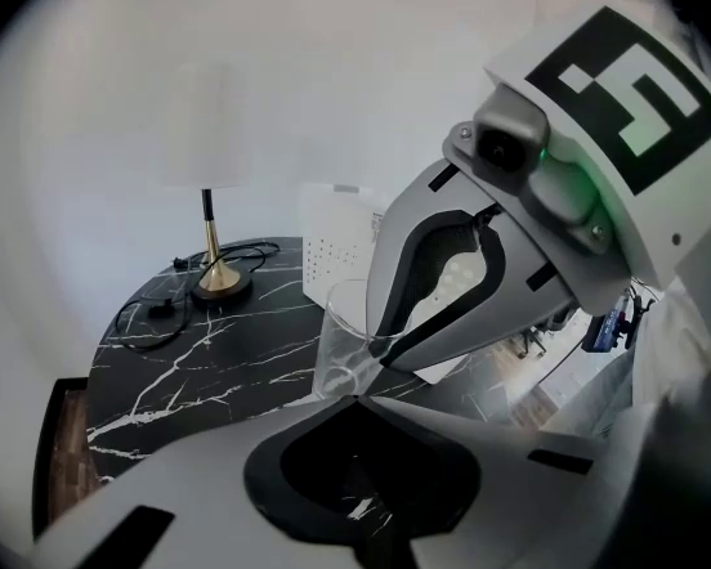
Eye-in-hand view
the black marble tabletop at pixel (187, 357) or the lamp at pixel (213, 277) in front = The black marble tabletop
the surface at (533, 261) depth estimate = 0.081 meters
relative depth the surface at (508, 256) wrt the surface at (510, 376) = -1.115 meters
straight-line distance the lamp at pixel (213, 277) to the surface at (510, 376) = 1.898 meters
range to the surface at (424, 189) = 0.110 meters
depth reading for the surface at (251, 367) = 0.240 meters
